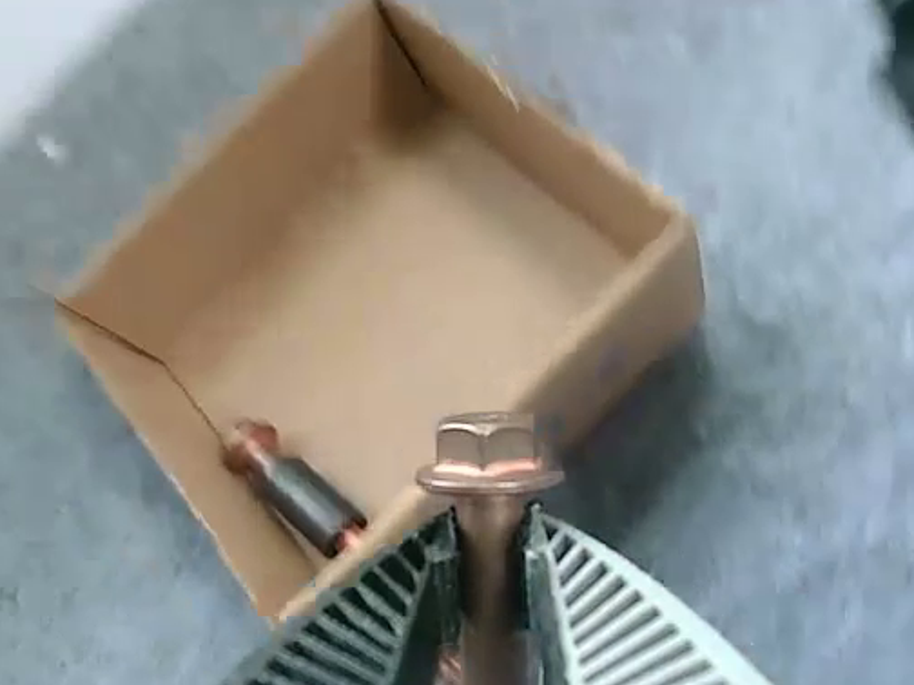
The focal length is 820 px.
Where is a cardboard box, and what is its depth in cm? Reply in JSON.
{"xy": [399, 250], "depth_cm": 30.6}
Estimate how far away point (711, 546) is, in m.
0.241
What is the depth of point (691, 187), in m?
0.281
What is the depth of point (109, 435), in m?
0.323
